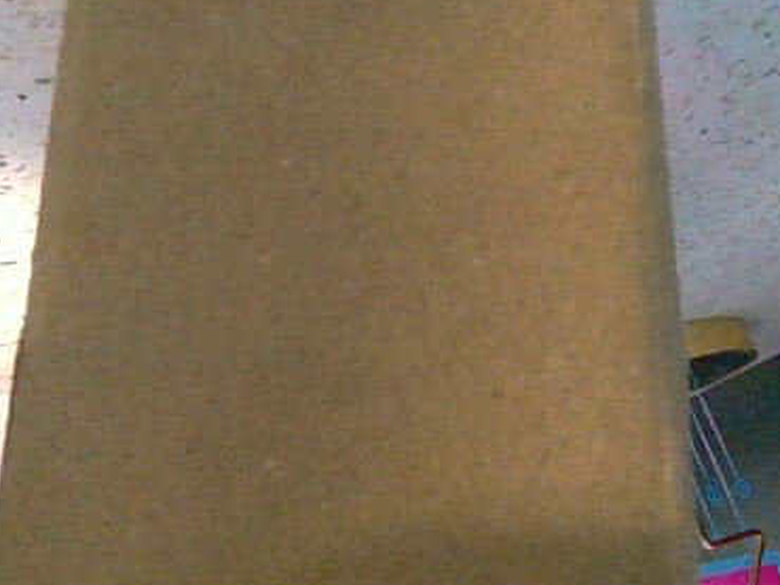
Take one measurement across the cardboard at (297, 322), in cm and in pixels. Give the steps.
Real span ≈ 5.2 cm
Edges: (26, 322), (679, 322)
Apparent span = 679 - 26 = 653 px
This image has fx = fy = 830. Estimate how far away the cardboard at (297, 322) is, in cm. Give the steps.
Depth = focal length × real span / apparent span = 830 × 5.2 / 653 = 6.6 cm
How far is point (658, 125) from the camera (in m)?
0.068
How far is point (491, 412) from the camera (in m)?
0.063
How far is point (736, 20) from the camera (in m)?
0.185
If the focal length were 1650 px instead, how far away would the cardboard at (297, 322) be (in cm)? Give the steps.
Depth = focal length × real span / apparent span = 1650 × 5.2 / 653 = 13.1 cm
